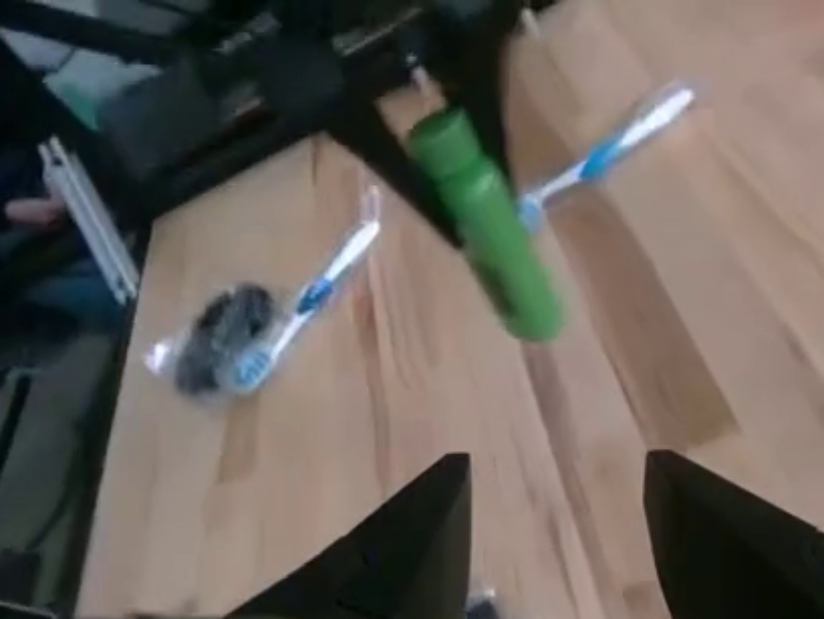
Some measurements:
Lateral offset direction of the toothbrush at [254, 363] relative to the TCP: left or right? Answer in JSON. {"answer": "left"}
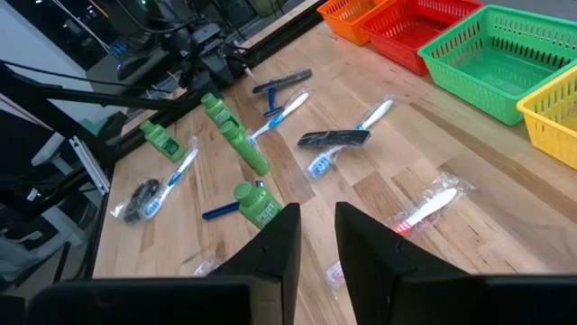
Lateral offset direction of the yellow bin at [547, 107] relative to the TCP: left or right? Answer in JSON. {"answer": "right"}
